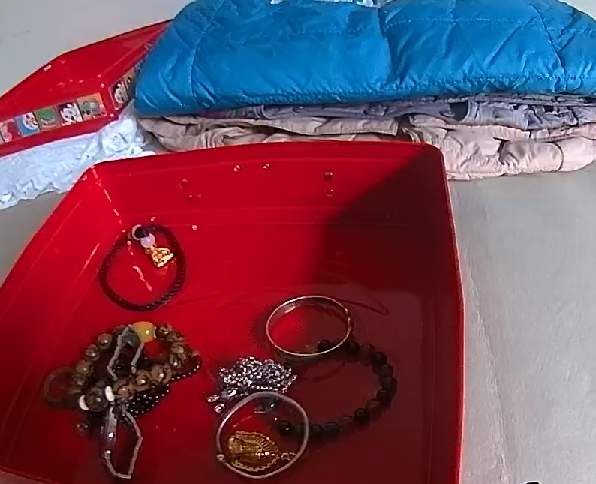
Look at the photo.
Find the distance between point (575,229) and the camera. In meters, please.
0.297
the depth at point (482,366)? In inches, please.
8.8
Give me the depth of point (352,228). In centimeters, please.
31.8
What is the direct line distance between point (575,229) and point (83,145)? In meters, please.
0.475
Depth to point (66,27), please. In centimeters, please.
64.7
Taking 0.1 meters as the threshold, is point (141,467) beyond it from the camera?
yes
